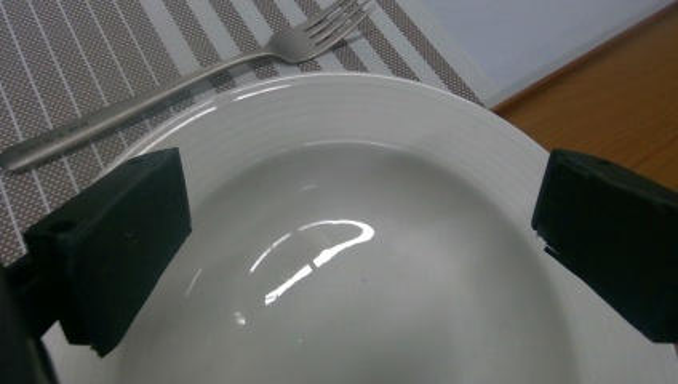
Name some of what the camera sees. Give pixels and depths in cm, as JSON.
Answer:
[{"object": "white plate", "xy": [344, 240], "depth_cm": 14.8}, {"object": "metal fork", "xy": [184, 84], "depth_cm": 17.2}]

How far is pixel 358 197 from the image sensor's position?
0.15 m

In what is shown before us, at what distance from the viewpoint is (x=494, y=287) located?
145mm

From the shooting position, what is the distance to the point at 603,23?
0.23 meters

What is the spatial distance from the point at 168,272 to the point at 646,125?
10.06 inches

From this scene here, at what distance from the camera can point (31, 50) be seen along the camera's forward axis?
0.17m

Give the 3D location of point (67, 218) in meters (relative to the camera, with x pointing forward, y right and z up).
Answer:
(0.057, -0.045, -0.004)

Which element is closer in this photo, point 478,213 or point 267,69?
point 478,213

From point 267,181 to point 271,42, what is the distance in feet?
0.29

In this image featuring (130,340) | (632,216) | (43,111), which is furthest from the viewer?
(43,111)

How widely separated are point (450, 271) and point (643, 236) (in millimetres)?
90

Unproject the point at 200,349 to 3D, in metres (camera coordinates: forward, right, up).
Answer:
(0.126, -0.050, -0.057)

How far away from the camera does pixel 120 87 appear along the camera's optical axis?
0.17 metres

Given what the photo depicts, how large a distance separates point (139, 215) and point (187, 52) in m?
0.14

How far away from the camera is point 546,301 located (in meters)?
0.13

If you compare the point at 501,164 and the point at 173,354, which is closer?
the point at 173,354

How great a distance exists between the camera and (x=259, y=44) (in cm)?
18.7

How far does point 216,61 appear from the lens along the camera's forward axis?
0.18 metres
